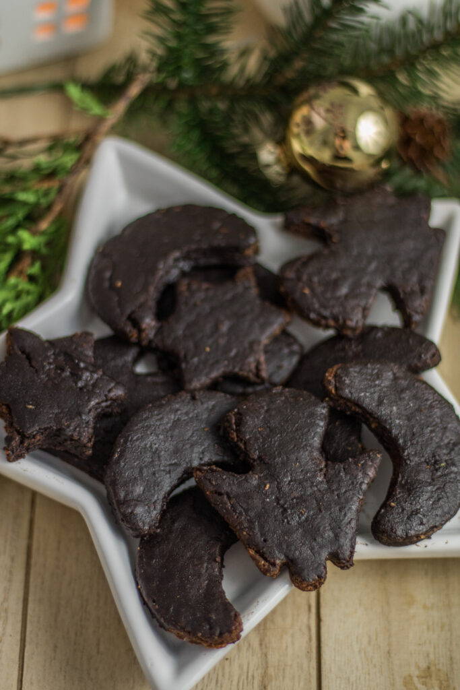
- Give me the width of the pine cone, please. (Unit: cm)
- 2.5 centimeters
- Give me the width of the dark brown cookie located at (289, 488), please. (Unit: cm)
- 5.2 centimeters
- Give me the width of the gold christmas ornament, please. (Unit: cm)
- 3.9 centimeters
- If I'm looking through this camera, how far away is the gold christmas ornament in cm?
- 35.0 centimeters
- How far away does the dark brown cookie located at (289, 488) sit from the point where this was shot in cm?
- 31.2 centimeters
